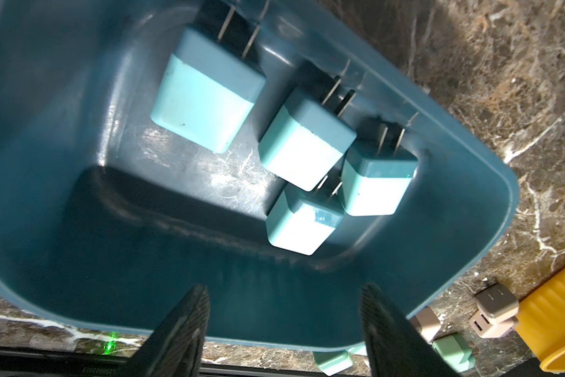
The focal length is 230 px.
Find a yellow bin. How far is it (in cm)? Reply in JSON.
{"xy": [556, 309], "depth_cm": 33.7}
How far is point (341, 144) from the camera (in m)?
0.133
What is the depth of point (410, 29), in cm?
13.7
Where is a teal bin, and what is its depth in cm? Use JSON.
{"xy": [108, 215], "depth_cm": 14.7}
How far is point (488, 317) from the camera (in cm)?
32.8
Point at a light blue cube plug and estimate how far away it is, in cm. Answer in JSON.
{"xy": [210, 88], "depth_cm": 10.6}
